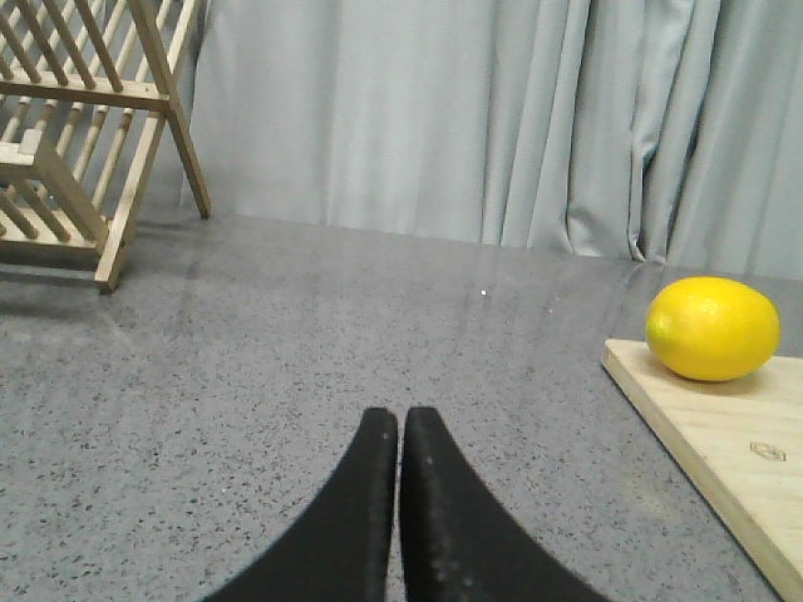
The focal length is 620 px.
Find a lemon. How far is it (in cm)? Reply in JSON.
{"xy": [710, 329], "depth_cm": 36.7}
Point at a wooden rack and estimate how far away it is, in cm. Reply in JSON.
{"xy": [89, 127], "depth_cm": 56.7}
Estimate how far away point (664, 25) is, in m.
0.691
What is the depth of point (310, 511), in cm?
7.8
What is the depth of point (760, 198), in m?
0.782
